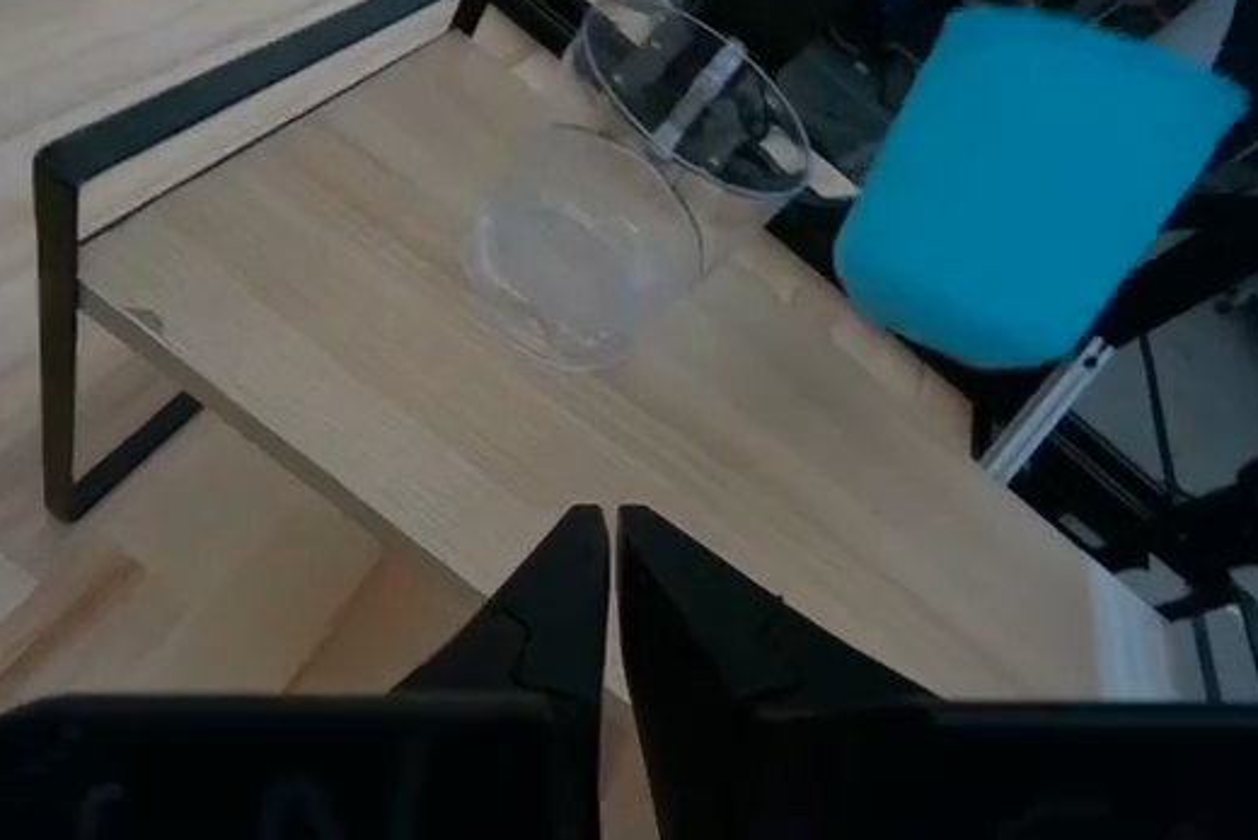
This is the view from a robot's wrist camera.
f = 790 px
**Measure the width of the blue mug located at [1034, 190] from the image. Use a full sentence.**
A gripper closing on the blue mug located at [1034, 190] needs an opening of about 8.2 centimeters.

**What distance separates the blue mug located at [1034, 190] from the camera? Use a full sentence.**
Along the camera's viewing axis, the blue mug located at [1034, 190] is 22.3 centimeters out.

